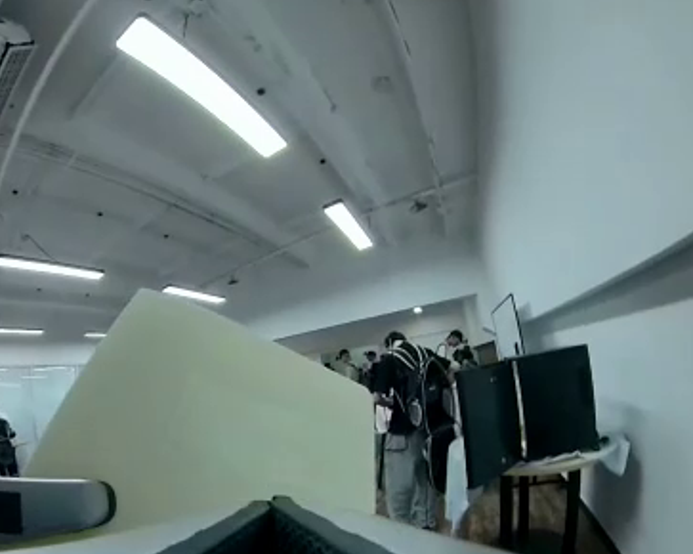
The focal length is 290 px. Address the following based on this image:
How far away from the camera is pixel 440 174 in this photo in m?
3.135

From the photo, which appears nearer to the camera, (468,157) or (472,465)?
(472,465)

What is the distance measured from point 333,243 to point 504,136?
3.157 meters

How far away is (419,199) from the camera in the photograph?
346.4 centimetres

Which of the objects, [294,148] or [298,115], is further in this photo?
[294,148]

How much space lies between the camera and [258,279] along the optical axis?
18.426ft

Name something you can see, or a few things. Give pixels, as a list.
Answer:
- folder (195, 400)

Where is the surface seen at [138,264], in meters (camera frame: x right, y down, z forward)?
(-3.323, -0.366, 3.994)

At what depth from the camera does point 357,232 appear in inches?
136.55

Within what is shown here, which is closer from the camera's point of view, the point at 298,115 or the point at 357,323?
the point at 298,115

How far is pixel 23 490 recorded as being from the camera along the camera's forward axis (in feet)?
0.177

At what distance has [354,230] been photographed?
133.41 inches

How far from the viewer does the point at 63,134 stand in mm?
1616

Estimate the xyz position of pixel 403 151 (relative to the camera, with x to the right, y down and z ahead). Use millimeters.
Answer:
(608, -1286, 3062)

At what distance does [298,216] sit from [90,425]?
3.998 meters

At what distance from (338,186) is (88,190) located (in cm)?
279.5

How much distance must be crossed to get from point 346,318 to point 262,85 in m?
3.679

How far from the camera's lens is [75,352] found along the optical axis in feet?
13.151
